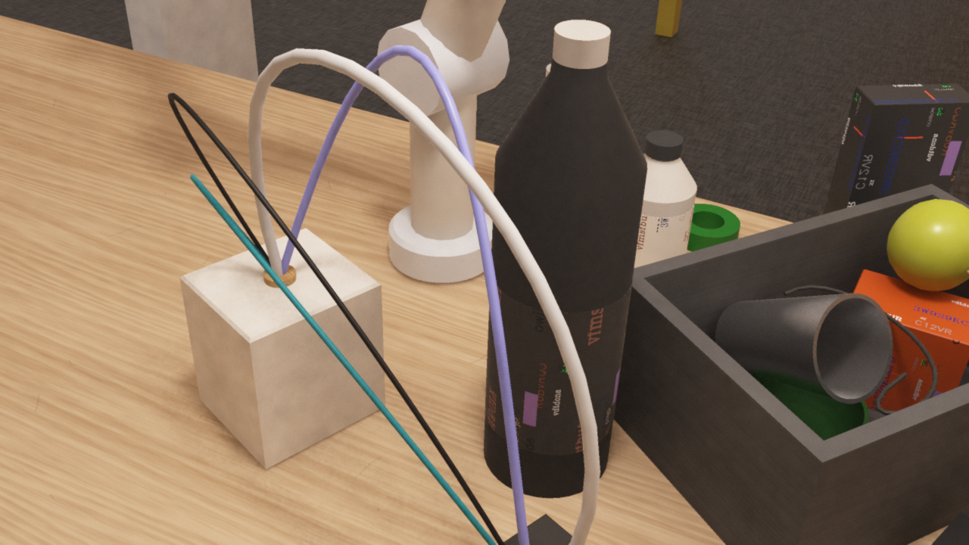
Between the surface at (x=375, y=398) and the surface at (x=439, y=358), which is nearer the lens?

It's the surface at (x=375, y=398).

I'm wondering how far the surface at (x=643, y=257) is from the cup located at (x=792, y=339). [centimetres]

Approximately 21 cm.

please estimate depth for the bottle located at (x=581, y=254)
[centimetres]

Estimated at 57 cm.

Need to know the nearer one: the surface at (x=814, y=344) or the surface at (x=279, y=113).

That would be the surface at (x=814, y=344).

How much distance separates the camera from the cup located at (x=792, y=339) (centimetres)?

Depth: 66 cm.

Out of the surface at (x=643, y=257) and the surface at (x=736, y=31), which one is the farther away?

the surface at (x=736, y=31)

